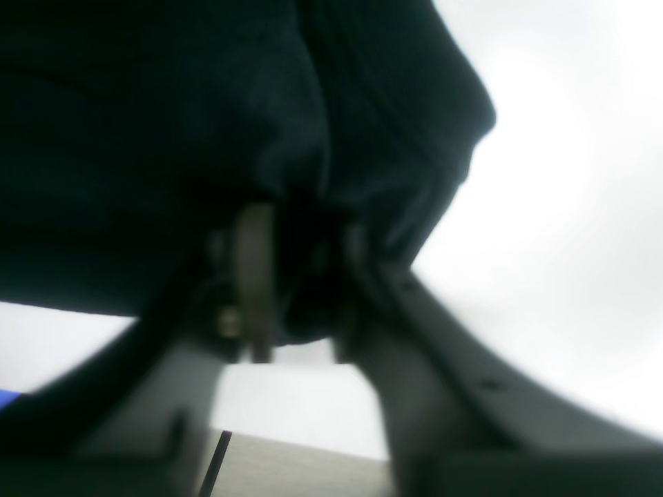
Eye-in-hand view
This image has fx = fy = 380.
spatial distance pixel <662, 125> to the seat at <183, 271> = Can't see any seat.
